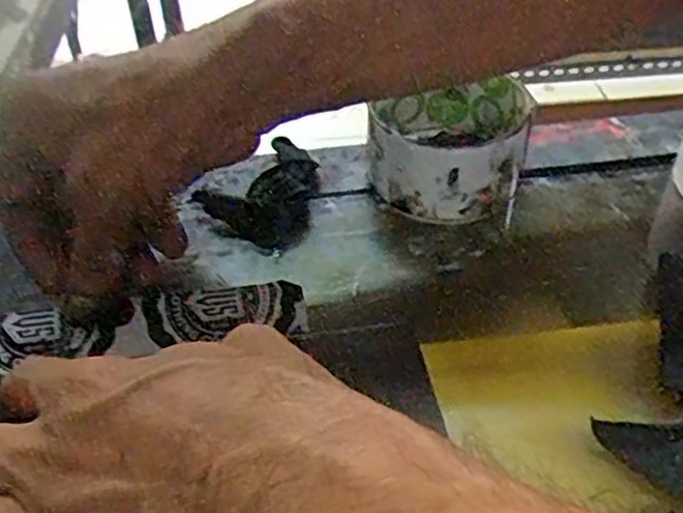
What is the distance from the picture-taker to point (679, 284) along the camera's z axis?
331 mm

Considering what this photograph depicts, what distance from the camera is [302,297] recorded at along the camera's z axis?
32.7cm

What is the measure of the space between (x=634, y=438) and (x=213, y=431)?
0.16m

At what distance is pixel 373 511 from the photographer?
0.17 m

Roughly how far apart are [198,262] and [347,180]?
0.308 feet

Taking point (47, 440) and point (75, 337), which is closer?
point (47, 440)

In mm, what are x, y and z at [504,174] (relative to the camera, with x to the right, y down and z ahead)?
(79, -40, 364)

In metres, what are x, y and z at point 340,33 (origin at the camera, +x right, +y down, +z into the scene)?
(0.000, -0.084, 0.283)

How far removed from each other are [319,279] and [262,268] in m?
0.03

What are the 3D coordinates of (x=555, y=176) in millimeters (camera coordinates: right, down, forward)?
(115, -43, 401)

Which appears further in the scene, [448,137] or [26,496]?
[448,137]

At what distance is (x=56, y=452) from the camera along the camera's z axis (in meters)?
0.21

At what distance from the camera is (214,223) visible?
1.209 ft

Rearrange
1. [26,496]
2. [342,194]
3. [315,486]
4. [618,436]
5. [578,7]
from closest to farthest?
[315,486] → [26,496] → [618,436] → [578,7] → [342,194]

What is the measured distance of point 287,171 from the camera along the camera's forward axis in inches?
15.02

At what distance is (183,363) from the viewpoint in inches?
8.70

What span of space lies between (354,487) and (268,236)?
7.92 inches

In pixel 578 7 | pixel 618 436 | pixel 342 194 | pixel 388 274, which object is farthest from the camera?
pixel 342 194

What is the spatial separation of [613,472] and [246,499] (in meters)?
0.15

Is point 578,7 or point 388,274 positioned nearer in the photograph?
point 578,7

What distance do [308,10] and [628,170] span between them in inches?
8.50

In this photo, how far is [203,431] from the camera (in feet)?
0.66

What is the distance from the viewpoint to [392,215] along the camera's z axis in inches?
14.86
